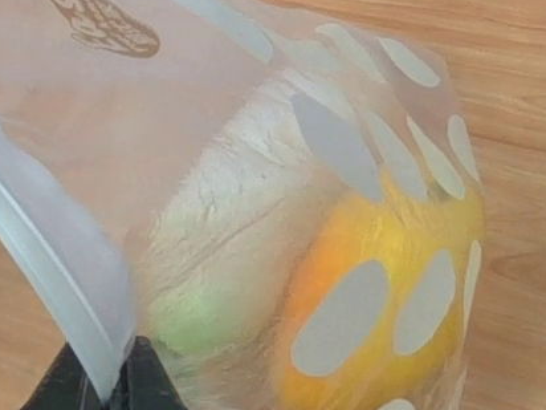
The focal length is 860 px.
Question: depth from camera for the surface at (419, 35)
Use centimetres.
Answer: Relative to the camera, the surface at (419, 35) sits at a depth of 39.2 centimetres.

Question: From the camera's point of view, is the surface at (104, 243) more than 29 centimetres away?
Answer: No.

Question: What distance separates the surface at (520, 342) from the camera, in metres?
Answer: Looking through the camera, the surface at (520, 342) is about 0.349 metres away.

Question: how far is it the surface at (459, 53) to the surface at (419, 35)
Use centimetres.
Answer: The estimated distance from the surface at (419, 35) to the surface at (459, 53) is 1.9 centimetres.

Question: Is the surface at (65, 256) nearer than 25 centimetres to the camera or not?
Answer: Yes.

